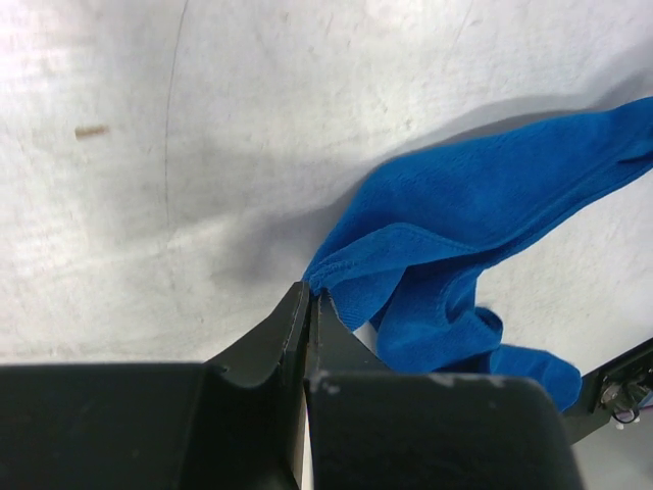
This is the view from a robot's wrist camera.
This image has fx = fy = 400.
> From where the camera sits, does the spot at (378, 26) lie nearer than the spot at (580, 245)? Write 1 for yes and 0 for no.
1
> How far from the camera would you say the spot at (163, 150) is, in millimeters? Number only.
168
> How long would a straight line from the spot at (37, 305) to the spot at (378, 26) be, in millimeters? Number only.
197
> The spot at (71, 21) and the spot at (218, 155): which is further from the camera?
spot at (218, 155)
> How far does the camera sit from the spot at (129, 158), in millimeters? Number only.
164
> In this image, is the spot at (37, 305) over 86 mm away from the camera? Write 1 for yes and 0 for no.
1
